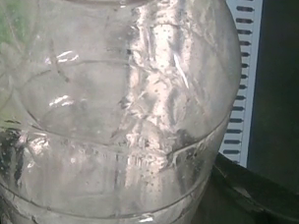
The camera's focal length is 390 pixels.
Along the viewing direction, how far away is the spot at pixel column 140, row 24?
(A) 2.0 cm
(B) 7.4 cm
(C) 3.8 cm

B

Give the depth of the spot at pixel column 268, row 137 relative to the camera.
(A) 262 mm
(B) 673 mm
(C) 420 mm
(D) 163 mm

C

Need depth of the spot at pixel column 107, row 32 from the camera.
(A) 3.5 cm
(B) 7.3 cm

B

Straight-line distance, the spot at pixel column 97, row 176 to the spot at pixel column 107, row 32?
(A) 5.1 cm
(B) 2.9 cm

B

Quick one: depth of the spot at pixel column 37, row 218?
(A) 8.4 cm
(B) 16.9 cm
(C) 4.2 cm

A

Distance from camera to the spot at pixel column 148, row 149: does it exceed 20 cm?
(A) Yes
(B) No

B

